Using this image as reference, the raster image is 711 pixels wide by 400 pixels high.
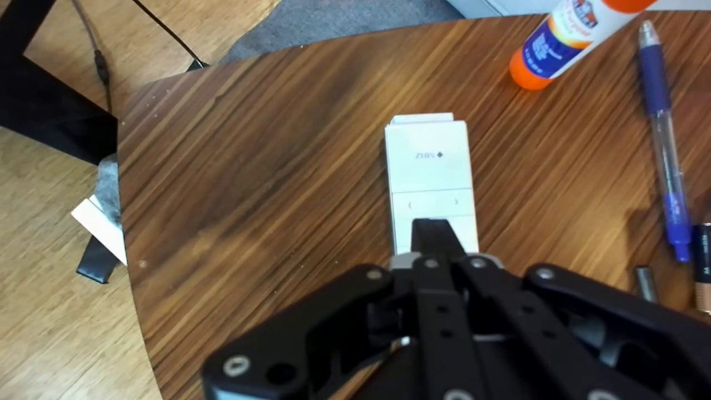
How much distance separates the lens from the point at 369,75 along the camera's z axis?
0.233 metres

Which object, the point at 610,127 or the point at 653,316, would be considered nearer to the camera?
the point at 653,316

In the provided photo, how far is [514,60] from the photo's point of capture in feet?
0.758

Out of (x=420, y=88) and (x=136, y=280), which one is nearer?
(x=136, y=280)

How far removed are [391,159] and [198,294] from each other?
12.3 centimetres

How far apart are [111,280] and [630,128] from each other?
1228 mm

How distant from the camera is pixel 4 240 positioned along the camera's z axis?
1.109 m

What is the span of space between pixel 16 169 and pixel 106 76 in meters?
0.352

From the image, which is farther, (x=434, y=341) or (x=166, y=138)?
(x=166, y=138)

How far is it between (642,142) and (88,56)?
1403mm

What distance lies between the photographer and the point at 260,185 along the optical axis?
222mm

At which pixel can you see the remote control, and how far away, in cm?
[431, 177], 21.2 cm

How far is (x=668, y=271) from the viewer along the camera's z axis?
0.229 m

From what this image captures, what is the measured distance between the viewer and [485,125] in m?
0.233

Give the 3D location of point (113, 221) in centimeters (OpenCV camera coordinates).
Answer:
(-45.7, 3.5, 76.0)

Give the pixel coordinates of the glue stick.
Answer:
[555, 46]

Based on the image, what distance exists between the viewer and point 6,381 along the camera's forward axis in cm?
106.6

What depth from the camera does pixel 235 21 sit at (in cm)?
123.8

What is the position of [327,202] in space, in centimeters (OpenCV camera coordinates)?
(-1.7, 0.0, 22.3)
